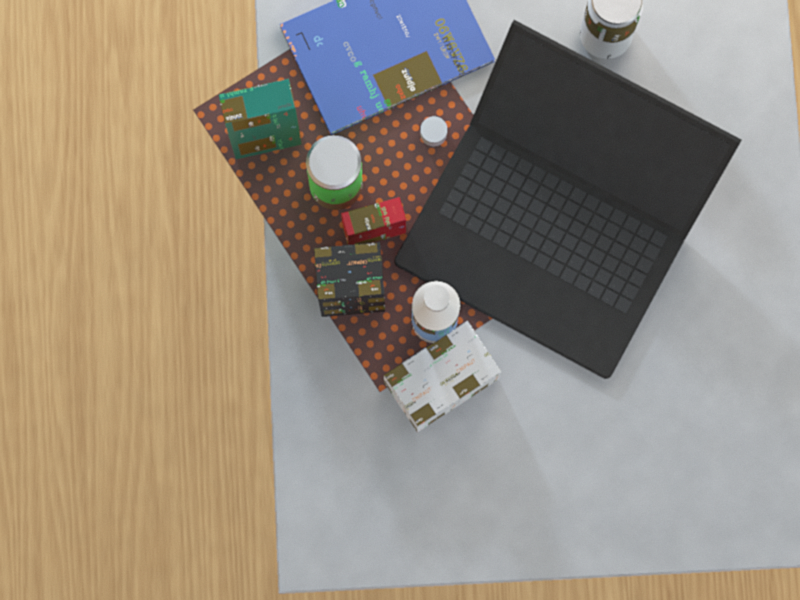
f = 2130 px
nearer of pixel [111, 145] and the box seen at [261, 119]: The box seen at [261, 119].
nearer of pixel [236, 238] and the cylinder seen at [433, 131]: The cylinder seen at [433, 131].
nearer of pixel [498, 237] and pixel [237, 240]: Pixel [498, 237].
pixel [417, 395] camera distance: 2.56 metres.
